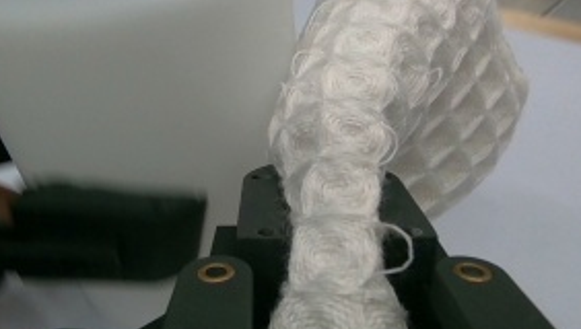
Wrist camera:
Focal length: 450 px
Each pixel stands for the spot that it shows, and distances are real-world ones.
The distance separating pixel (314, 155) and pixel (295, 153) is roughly 6 millimetres.
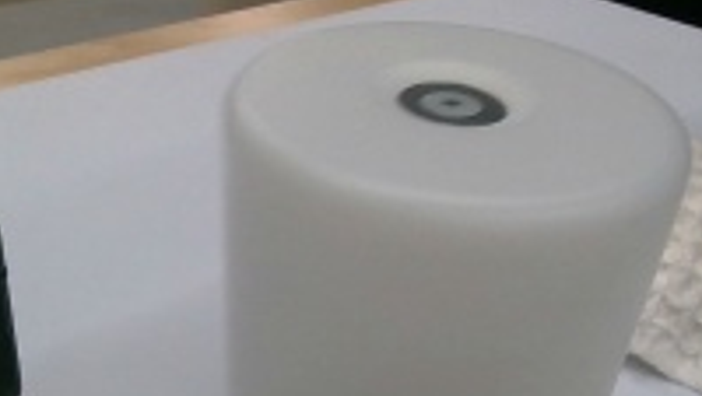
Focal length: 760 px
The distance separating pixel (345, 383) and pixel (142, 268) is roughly 169 millimetres.
